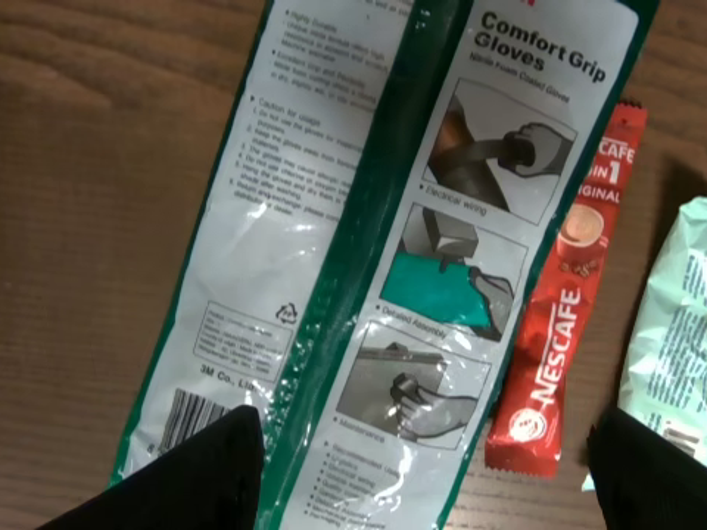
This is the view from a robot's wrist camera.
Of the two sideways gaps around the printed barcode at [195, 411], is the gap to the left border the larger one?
No.
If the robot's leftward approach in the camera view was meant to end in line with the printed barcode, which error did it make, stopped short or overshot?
Stopped short.
